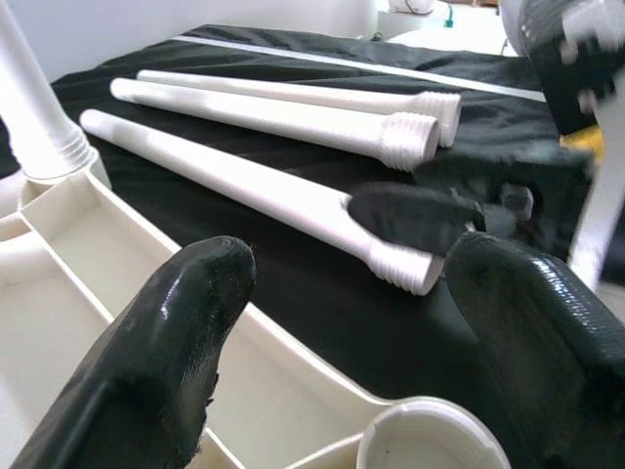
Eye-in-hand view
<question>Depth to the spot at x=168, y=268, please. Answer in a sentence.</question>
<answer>The camera's distance to the spot at x=168, y=268 comes out to 7.3cm.</answer>
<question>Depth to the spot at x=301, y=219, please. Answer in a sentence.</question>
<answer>The camera's distance to the spot at x=301, y=219 comes out to 26.7cm.</answer>
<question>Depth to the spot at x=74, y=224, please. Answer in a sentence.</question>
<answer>The camera's distance to the spot at x=74, y=224 comes out to 29.4cm.</answer>
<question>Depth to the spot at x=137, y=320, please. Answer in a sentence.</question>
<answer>The camera's distance to the spot at x=137, y=320 comes out to 6.1cm.</answer>
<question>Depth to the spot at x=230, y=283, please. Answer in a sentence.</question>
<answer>The camera's distance to the spot at x=230, y=283 comes out to 8.4cm.</answer>
